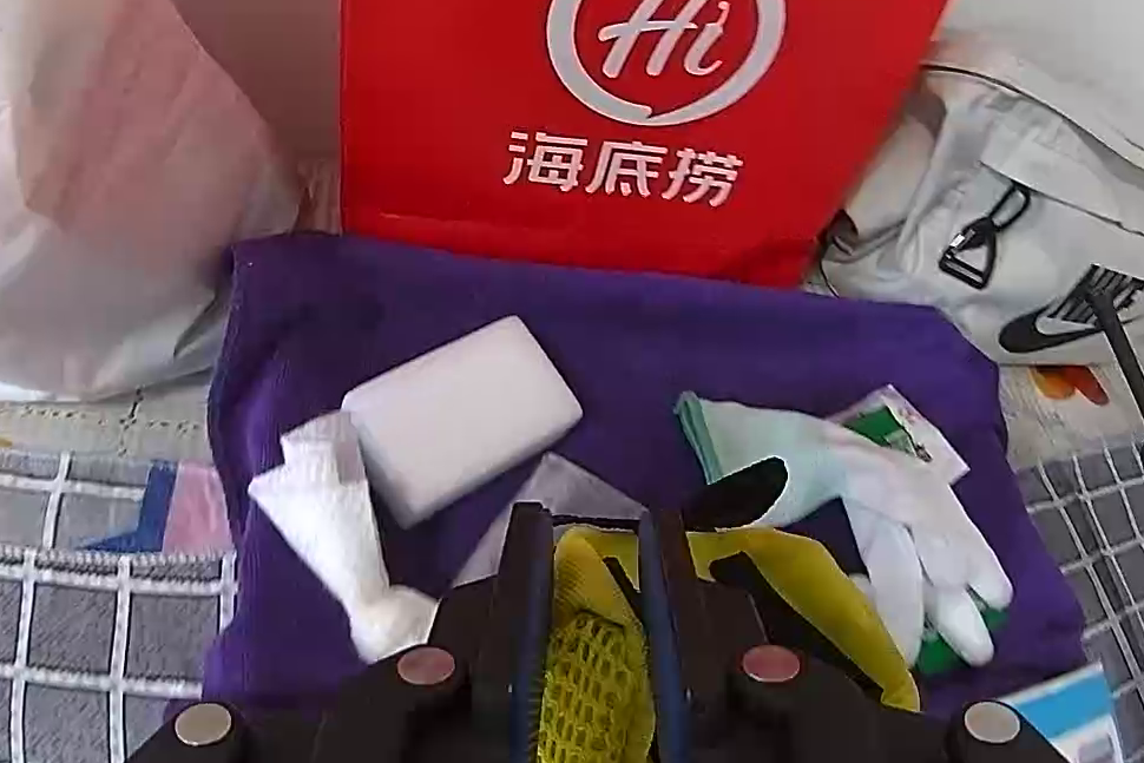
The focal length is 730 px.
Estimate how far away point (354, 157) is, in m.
0.27
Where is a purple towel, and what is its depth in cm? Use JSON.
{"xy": [324, 313], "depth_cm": 27.3}
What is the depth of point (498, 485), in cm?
27.7
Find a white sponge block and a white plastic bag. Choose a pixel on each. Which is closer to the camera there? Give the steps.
White sponge block: pixel (482, 403), depth ≈ 26.5 cm
White plastic bag: pixel (4, 169), depth ≈ 13.7 cm
Comparison: 13.7 < 26.5
Answer: white plastic bag
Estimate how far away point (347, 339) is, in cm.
27.9
